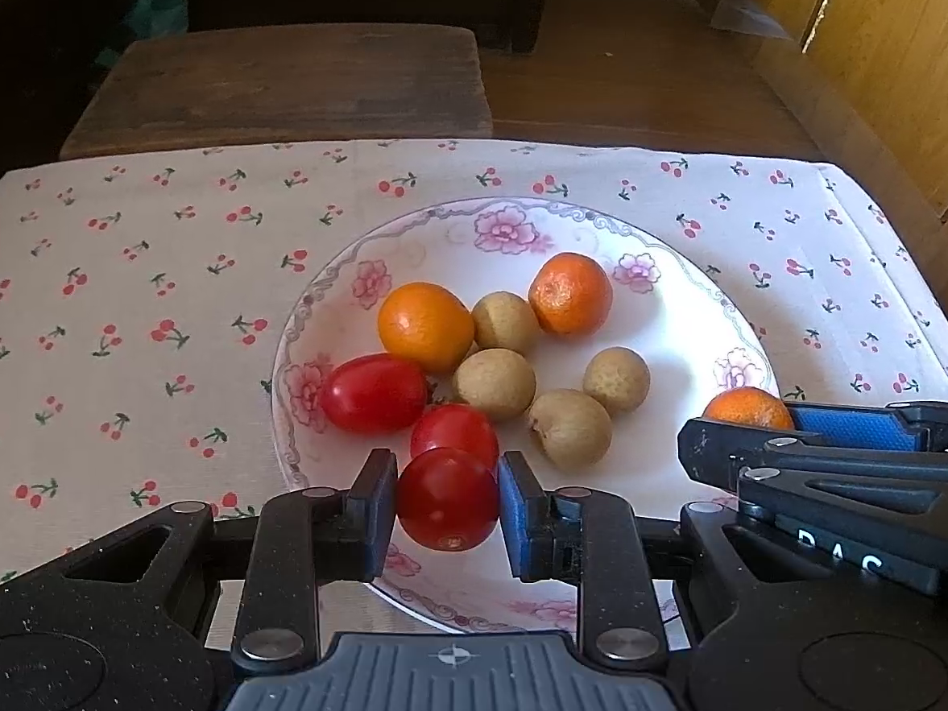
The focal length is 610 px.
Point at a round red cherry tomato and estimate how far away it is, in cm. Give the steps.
Position in the image: (448, 496)
Edges: (447, 448), (447, 551)
Size in the image = 551 - 448 = 103 px
True size ~ 2.5 cm
Distance = focal length * true size / size in the image = 610 * 2.5 / 103 = 14.8 cm
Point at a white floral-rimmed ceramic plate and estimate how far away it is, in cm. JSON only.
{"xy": [698, 347], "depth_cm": 23.6}
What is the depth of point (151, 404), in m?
0.219
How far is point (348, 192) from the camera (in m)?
0.302
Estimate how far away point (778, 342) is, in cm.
26.3
